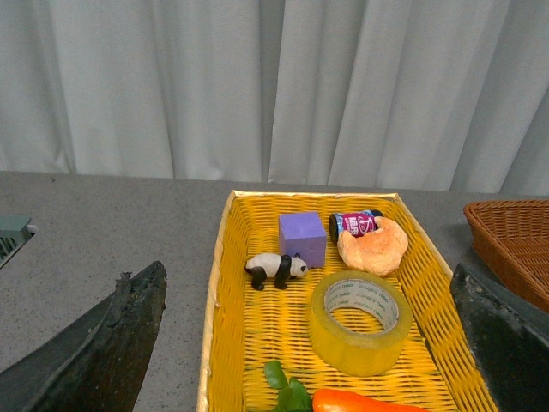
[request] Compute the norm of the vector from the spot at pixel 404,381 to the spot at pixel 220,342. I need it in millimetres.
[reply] approx 196 mm
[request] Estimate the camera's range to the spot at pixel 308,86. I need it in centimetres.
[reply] The camera is 59.3 cm from the spot at pixel 308,86.
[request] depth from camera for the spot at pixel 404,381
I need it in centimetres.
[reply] 35.5 cm from the camera.
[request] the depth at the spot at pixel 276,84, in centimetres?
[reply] 59.6 cm.
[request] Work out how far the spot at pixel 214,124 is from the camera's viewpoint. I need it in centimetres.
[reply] Approximately 65.0 cm.
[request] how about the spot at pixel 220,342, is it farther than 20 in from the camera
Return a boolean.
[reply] false
